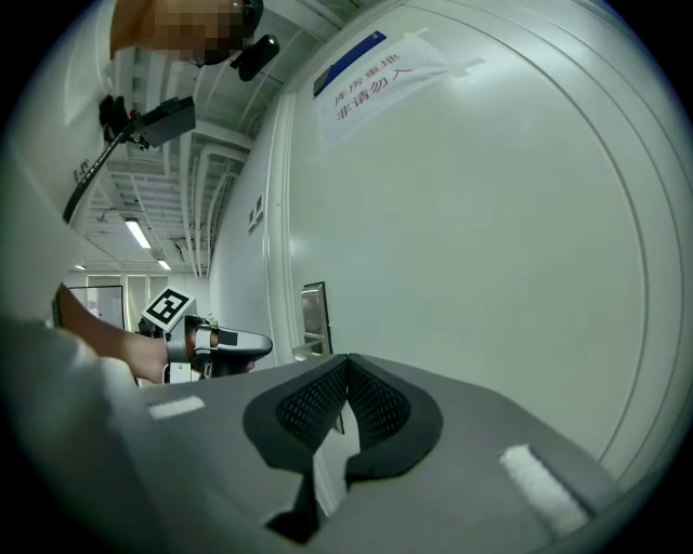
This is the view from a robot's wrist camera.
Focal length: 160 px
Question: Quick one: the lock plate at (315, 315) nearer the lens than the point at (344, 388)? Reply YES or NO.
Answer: NO

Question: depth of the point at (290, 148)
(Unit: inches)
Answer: The camera is 17 in from the point at (290, 148).

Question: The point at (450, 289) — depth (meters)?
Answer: Roughly 0.16 m from the viewpoint.

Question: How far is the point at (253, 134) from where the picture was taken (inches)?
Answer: The point at (253, 134) sits about 33 in away.

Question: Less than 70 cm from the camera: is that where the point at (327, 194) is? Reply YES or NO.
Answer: YES

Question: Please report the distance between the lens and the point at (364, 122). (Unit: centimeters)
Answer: It's about 23 cm away.

